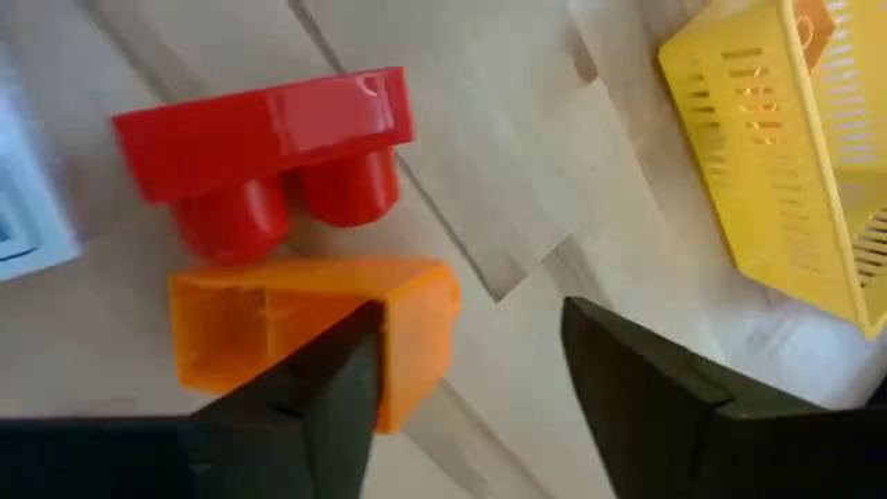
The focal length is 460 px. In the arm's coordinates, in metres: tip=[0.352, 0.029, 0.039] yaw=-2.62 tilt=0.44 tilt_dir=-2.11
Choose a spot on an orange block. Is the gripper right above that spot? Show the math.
Orange block: pixel (402, 312)
Where the gripper would land: (450, 302)
Offset right in the picture ≈ -0.020 m
Offset up in the picture ≈ 0.006 m (measured parallel to the ground, though from here the point appears below the landing spot)
Picture right, in the arm's axes = (cos(yaw), sin(yaw)) = (cos(-2.62), sin(-2.62)) = (-0.867, -0.498)
Picture up, in the arm's axes = (-sin(yaw), cos(yaw)) = (0.498, -0.867)
Move = offset right × picture right + offset up × picture up = -0.020 × (-0.867, -0.498) + 0.006 × (0.498, -0.867) = (0.020, 0.005) m
Goal = tip + move = (0.352, 0.029) + (0.020, 0.005) = (0.372, 0.034) m
Length of the move = √(0.020² + 0.005²) = 0.021 m
Lined up (within 0.02 m)? 0.021 ≥ 0.02, so no
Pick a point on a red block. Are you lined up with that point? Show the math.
Red block: pixel (264, 132)
Where the gripper would land: (450, 302)
Offset right in the picture ≈ -0.047 m
Offset up in the picture ≈ 0.045 m
Picture right, in the arm's axes = (cos(yaw), sin(yaw)) = (cos(-2.62), sin(-2.62)) = (-0.867, -0.498)
Picture up, in the arm's axes = (-sin(yaw), cos(yaw)) = (0.498, -0.867)
Move = offset right × picture right + offset up × picture up = -0.047 × (-0.867, -0.498) + 0.045 × (0.498, -0.867) = (0.063, -0.016) m
Goal = tip + move = (0.352, 0.029) + (0.063, -0.016) = (0.415, 0.013) m
Length of the move = √(0.063² + (-0.016)²) = 0.065 m
Lined up (within 0.02 m)? 0.065 ≥ 0.02, so no
